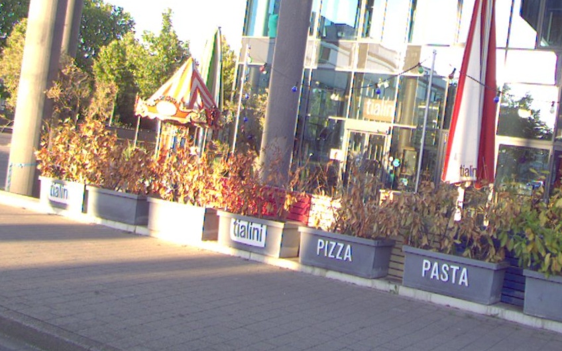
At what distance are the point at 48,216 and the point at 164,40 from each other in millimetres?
22355

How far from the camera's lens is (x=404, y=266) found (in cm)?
737

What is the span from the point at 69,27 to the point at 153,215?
6654 mm

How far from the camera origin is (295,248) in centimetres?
800

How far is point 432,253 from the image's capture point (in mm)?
6665

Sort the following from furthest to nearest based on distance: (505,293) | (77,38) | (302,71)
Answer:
(77,38), (302,71), (505,293)

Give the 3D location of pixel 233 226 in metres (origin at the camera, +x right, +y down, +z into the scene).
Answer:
(-0.57, 0.61, 8.20)

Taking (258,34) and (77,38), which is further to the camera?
(258,34)

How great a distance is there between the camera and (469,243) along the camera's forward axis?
6.90 meters

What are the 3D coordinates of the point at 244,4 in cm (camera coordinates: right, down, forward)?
(-104, -488, 1947)

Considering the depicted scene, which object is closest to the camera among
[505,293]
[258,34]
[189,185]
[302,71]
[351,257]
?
[505,293]

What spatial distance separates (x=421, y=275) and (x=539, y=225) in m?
1.29

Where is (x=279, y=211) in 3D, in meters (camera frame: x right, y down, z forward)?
(0.00, 0.43, 8.12)

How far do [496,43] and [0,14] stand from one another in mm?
68086

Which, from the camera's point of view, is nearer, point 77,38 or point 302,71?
point 302,71

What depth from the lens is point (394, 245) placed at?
7338 millimetres

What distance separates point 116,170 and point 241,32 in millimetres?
10847

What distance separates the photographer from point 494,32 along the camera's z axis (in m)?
10.3

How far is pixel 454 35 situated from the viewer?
15636mm

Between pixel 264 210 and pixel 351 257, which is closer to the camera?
pixel 351 257

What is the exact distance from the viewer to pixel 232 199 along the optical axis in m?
8.28

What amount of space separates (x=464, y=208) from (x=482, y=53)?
167 inches

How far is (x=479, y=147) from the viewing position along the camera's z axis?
33.5ft
